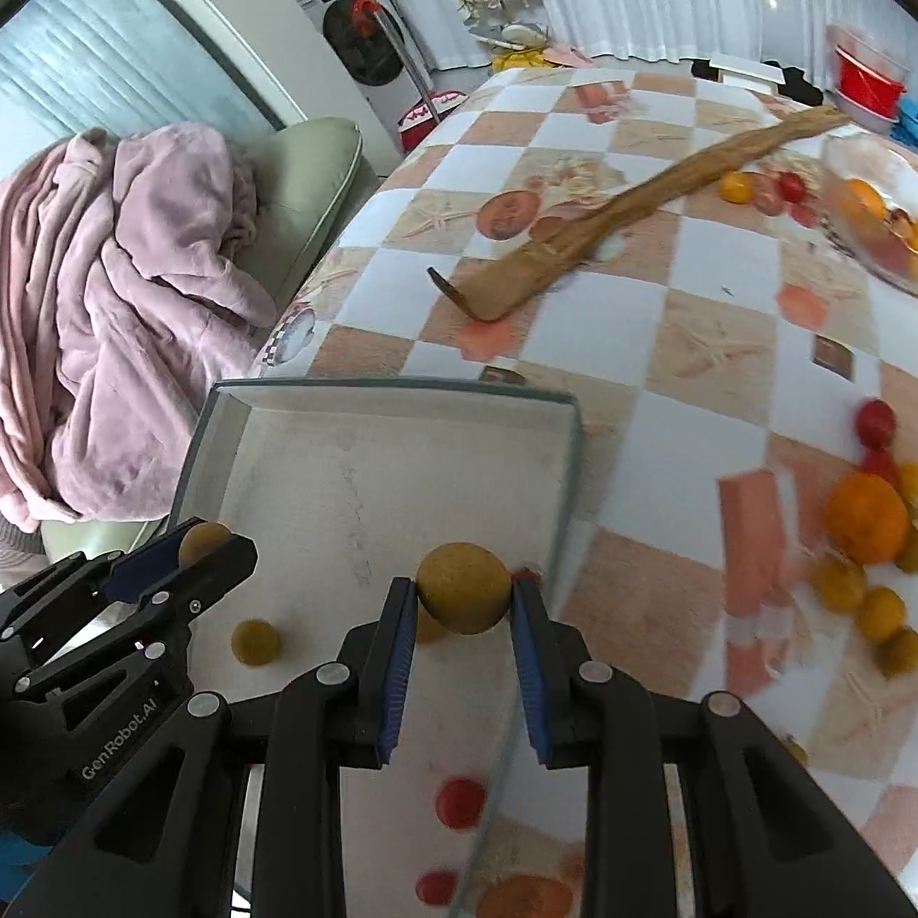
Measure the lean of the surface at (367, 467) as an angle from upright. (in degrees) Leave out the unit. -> 89
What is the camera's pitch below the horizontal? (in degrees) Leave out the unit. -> 62
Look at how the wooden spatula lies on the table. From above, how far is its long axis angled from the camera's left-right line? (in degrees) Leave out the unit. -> 33
